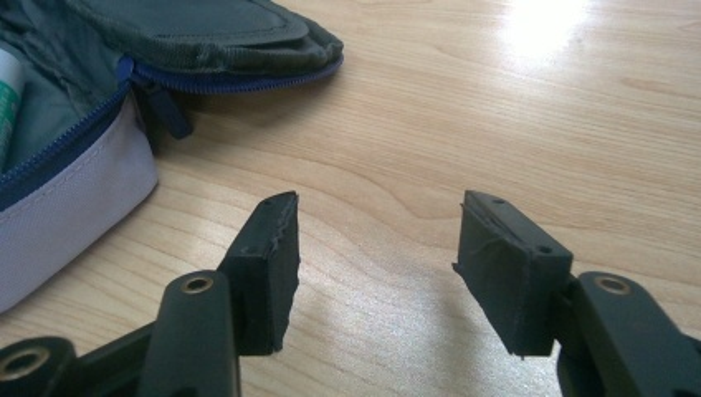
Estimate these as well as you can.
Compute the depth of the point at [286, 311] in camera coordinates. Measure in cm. 8.1 cm.
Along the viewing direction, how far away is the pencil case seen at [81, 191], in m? 0.128 m.
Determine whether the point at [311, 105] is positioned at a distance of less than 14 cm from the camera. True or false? False.
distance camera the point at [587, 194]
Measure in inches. 5.5 in.
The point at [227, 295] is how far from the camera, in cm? 6.3 cm.
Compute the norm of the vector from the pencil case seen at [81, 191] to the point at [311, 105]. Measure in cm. 10.2 cm.
